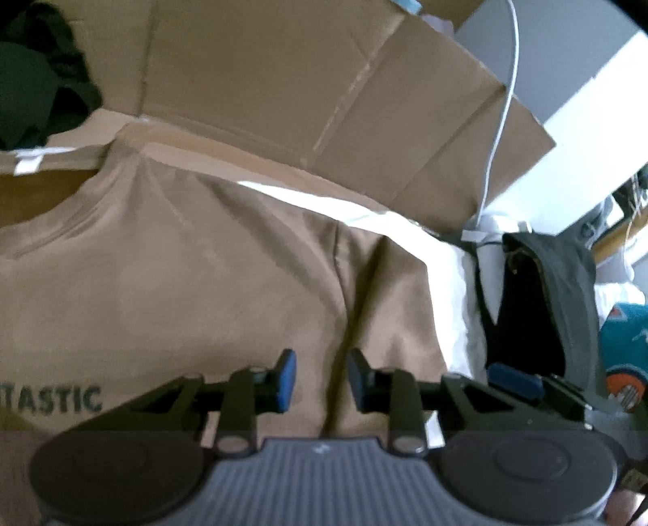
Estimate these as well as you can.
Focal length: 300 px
lens-to-surface at (136, 380) distance = 136 mm
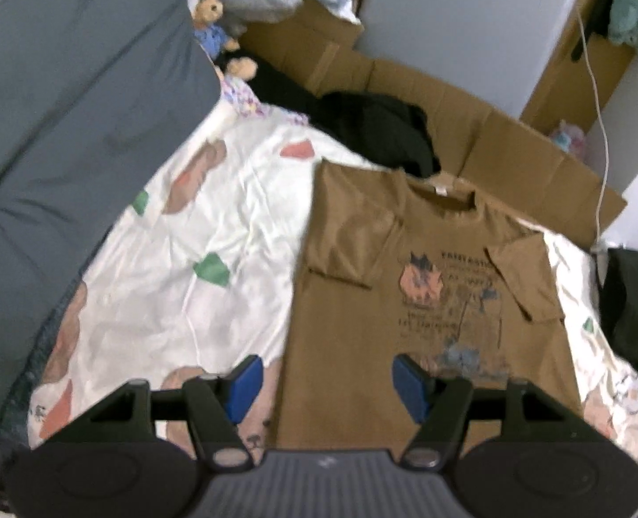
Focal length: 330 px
lens-to-surface at (315, 59) distance = 675 mm
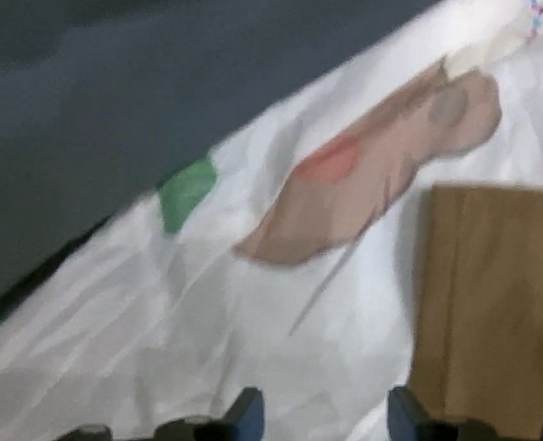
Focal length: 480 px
lens-to-surface at (322, 184) distance = 243 mm
